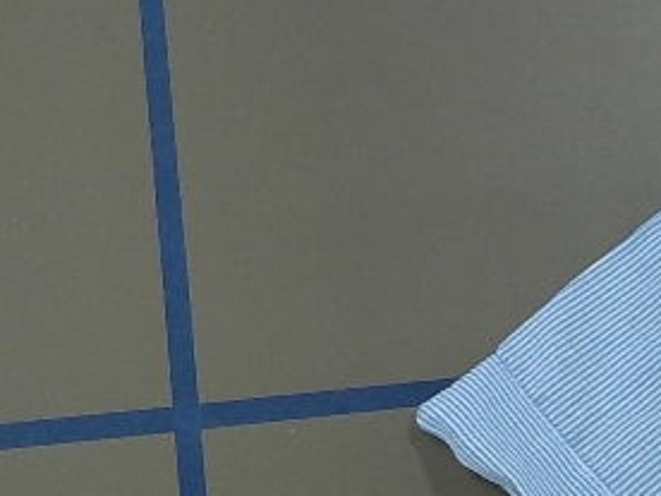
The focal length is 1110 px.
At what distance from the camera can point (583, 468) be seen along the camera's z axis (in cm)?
41.4

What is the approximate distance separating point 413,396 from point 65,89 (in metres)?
0.191

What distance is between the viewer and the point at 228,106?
1.553 ft

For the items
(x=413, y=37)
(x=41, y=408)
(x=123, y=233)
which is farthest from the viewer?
(x=413, y=37)

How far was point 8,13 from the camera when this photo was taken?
0.485m

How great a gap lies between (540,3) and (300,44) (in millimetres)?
107

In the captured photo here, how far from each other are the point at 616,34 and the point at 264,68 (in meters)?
0.155

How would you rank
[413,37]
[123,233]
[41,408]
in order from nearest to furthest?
[41,408]
[123,233]
[413,37]

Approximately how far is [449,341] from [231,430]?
93mm

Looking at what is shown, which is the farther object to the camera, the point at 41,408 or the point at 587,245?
the point at 587,245

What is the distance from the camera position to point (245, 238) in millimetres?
452

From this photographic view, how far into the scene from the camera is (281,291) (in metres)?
0.445

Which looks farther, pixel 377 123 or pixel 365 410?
pixel 377 123

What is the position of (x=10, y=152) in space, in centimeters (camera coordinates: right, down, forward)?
(-12.9, -3.8, 46.1)

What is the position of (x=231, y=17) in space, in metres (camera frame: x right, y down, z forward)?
(-0.042, -0.097, 0.489)

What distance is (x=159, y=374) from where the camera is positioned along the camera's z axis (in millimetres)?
430

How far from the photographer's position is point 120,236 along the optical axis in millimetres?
450

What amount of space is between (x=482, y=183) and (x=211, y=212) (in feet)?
0.368

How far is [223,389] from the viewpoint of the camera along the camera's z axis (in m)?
0.429

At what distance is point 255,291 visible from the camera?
0.444 m

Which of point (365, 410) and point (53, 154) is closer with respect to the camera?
point (365, 410)

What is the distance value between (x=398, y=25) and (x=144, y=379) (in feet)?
0.619

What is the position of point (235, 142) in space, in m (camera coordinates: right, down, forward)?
(-0.039, -0.043, 0.468)
